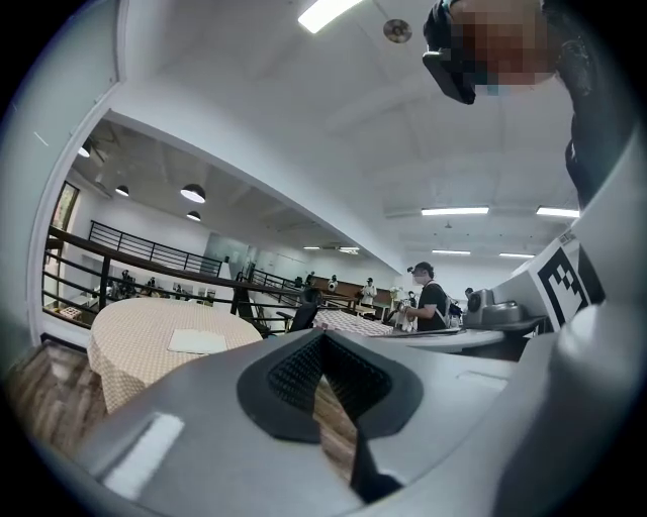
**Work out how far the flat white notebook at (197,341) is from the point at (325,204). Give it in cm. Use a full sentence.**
The 3D distance between the flat white notebook at (197,341) and the point at (325,204) comes to 244cm.

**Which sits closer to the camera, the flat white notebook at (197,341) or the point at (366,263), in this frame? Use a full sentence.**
Measured from the camera, the closer of the flat white notebook at (197,341) and the point at (366,263) is the flat white notebook at (197,341).

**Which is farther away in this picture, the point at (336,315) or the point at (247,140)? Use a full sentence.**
Of the point at (336,315) and the point at (247,140), the one with the larger depth is the point at (336,315).

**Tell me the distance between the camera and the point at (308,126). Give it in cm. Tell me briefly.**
The point at (308,126) appears at a camera distance of 223cm.

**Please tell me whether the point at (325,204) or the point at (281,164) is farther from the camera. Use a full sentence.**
Comparing the point at (281,164) and the point at (325,204), the more distant object is the point at (325,204).

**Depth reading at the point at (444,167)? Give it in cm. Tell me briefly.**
The point at (444,167) is at a depth of 234cm.

